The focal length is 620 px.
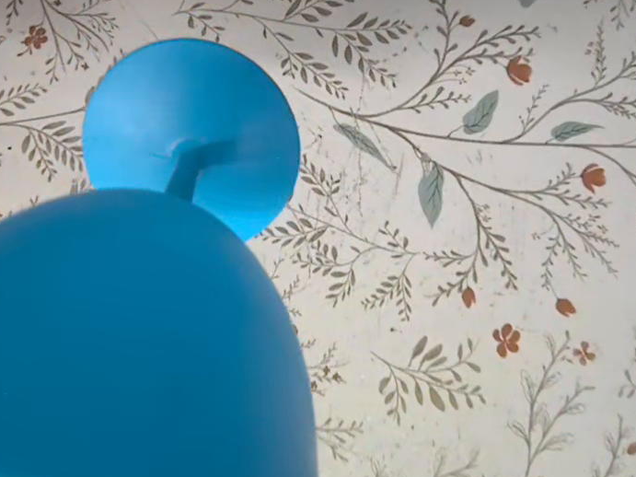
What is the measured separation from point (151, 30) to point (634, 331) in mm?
328

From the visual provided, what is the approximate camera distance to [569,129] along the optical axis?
14.52 inches

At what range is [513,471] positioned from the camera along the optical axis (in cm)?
35.6

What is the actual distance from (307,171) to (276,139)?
6.76 inches

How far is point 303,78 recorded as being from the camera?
362 millimetres

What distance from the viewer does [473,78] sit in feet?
1.206

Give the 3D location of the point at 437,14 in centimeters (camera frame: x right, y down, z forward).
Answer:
(7.3, -12.9, 36.9)

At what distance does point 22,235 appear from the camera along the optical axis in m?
0.093

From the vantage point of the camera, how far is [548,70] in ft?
1.215

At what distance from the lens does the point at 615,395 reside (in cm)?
36.1

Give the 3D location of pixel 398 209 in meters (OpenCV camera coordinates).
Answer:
(0.047, -0.017, 0.361)

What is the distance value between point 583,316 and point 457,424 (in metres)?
0.094

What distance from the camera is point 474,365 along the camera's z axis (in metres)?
0.358

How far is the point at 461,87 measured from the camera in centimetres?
36.7

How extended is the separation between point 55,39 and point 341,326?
0.227m

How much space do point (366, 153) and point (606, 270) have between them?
0.509 feet

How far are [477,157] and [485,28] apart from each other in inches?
2.98

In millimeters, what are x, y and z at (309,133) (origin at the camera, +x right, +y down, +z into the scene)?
(-5, -59, 361)
